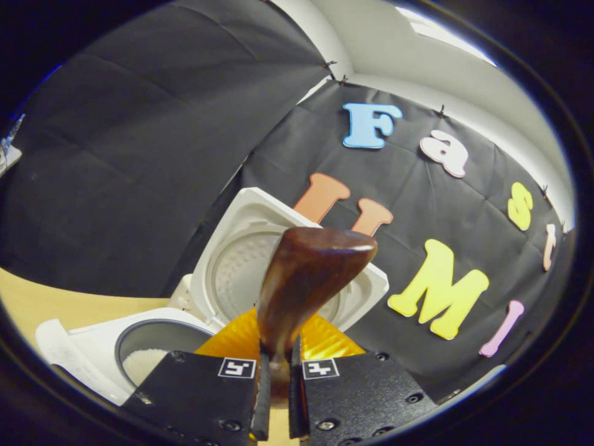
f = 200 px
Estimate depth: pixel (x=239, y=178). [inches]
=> 26.6
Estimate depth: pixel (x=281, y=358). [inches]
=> 3.3
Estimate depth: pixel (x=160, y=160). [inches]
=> 17.4
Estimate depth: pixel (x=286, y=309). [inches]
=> 2.8
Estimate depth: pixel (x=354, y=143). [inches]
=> 26.7
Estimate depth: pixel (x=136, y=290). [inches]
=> 20.4
